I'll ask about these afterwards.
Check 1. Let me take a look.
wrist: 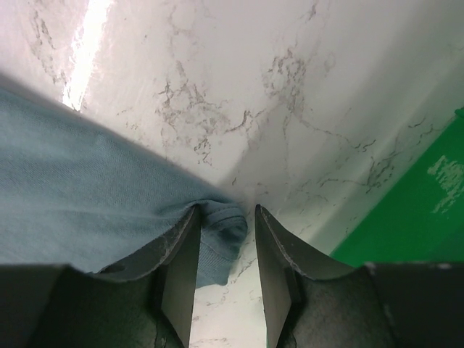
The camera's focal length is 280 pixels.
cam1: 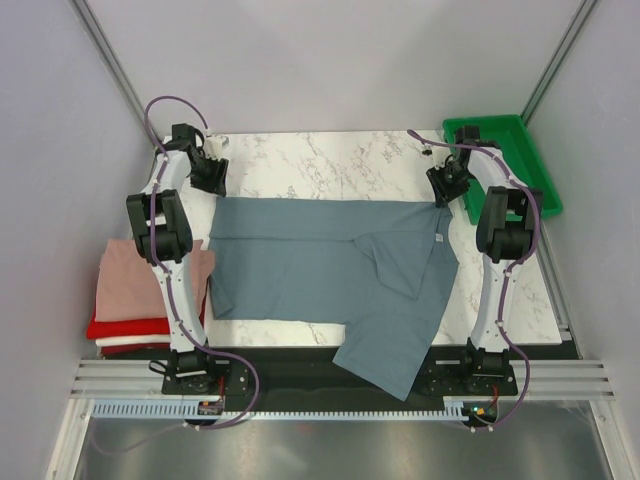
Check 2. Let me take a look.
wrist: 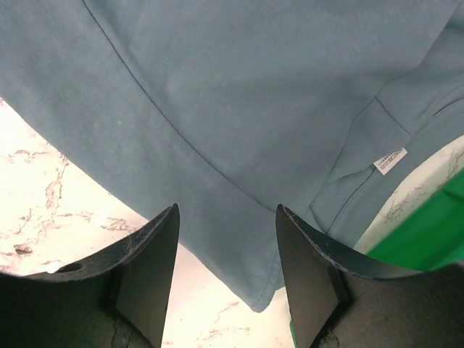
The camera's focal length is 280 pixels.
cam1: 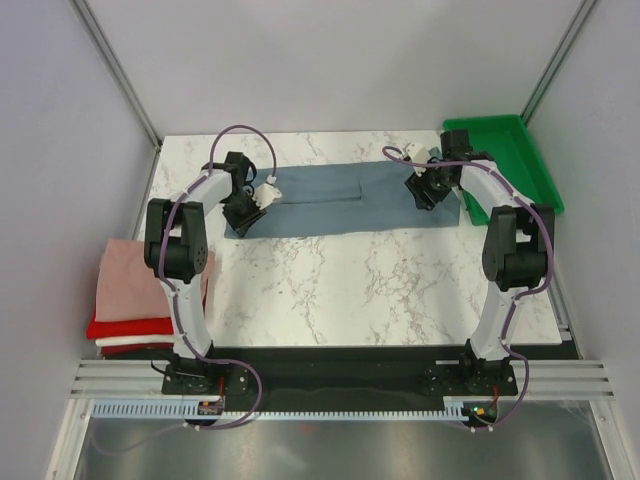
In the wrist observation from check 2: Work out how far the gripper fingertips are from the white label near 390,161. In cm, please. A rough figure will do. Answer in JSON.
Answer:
{"result_cm": 15}
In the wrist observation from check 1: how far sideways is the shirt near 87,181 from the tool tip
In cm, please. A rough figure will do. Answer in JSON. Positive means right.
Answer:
{"right_cm": -7}
